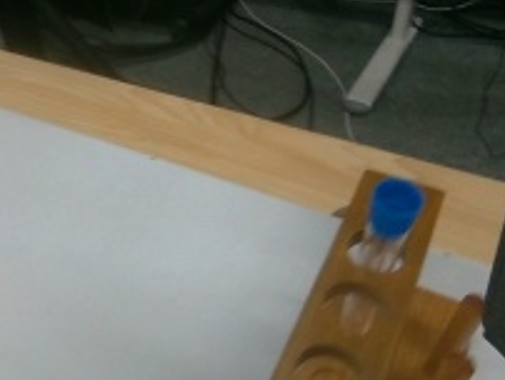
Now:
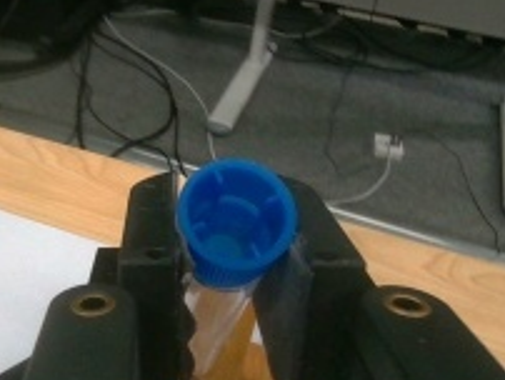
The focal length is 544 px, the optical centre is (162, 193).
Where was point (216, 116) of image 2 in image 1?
[353, 94]
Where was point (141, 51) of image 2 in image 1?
[275, 31]
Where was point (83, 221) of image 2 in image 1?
[243, 176]
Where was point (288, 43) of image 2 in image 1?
[436, 17]
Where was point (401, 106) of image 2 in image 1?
out of view
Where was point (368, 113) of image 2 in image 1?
out of view
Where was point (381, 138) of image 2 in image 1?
out of view
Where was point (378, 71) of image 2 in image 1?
out of view
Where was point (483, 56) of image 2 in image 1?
out of view
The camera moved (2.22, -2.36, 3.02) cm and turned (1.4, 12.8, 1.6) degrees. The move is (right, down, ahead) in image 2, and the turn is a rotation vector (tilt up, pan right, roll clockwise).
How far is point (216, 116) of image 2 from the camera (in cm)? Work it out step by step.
Same point in image 1: (353, 94)
Lens distortion: small
Without the rotation = (353, 94) rotated by (-1.4, -12.8, -1.6) degrees = (221, 109)
Shift in y = 109 − 116 = -7 px, too small to triangulate
Depth by eye ≈ 145.6 cm
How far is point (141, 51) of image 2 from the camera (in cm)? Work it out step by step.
Same point in image 1: (275, 31)
Lens distortion: small
Without the rotation = (275, 31) rotated by (-1.4, -12.8, -1.6) degrees = (147, 47)
Shift in x = 147 − 141 = 6 px, too small to triangulate
Depth by eye ≈ 174.1 cm
